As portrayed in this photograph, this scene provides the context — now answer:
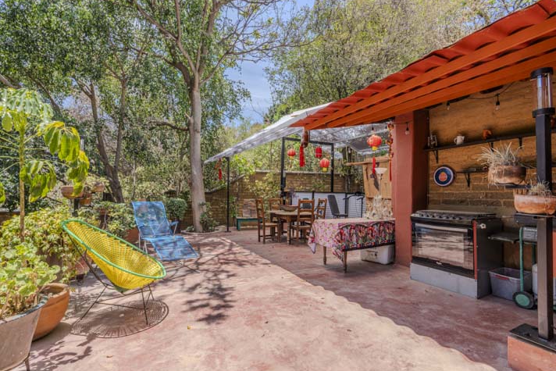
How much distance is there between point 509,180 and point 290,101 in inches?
432

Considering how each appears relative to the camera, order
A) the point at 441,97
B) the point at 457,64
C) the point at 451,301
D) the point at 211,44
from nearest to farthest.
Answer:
the point at 457,64 → the point at 451,301 → the point at 441,97 → the point at 211,44

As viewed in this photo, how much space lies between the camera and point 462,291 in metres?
3.36

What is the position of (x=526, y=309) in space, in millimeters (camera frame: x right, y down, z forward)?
(2575, 1286, 2968)

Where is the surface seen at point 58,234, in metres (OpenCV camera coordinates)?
(-2.40, 0.54, 3.18)

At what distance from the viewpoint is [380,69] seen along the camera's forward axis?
9.95 metres

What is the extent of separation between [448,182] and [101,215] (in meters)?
6.09

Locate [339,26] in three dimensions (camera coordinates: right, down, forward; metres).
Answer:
(2.19, -5.70, 10.39)

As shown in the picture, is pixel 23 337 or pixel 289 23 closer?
pixel 23 337

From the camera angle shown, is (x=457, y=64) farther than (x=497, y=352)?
Yes

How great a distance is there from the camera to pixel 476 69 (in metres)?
2.78

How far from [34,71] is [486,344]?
927cm

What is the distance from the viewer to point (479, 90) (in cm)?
355

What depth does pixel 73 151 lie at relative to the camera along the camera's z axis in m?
2.27

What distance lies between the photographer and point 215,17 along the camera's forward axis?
8.76 meters

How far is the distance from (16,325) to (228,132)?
15155 millimetres

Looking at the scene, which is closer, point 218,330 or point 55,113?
point 218,330

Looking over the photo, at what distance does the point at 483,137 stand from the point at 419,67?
73.1 inches

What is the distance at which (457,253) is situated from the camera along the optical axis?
3430 millimetres

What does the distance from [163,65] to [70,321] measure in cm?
771

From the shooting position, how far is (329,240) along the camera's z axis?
14.6 ft

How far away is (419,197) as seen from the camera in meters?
4.61

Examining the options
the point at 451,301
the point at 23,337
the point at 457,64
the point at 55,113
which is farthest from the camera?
the point at 55,113
